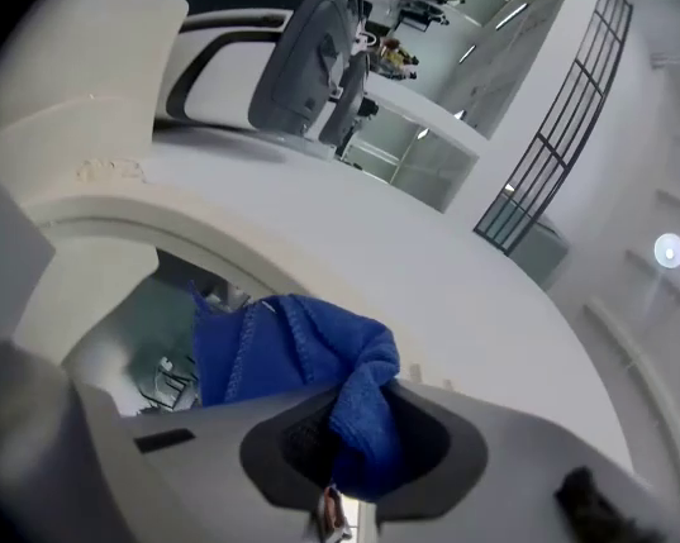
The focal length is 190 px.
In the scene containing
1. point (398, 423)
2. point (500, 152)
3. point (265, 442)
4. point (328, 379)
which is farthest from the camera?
point (500, 152)

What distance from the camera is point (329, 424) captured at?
0.076 m

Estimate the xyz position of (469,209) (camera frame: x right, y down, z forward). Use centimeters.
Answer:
(154.7, -79.1, 198.3)

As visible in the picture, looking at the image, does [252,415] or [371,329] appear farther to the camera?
[371,329]

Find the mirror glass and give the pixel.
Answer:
[131, 342]

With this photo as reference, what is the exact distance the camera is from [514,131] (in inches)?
55.04

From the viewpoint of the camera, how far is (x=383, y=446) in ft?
0.221

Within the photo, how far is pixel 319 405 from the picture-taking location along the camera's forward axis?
0.076m

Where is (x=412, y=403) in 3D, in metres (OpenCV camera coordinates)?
(0.030, 0.057, 0.068)

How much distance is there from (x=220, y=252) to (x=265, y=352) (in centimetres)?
13.4

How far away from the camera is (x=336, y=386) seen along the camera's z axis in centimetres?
9.2

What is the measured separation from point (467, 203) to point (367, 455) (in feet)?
8.465

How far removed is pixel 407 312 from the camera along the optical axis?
189mm

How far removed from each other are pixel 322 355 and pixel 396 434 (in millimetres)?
59

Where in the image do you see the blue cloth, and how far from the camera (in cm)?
(291, 347), 11.0 cm

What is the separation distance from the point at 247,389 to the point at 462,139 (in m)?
2.528

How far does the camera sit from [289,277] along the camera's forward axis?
0.565ft

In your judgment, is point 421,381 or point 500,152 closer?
point 421,381

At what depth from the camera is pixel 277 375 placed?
0.103 metres
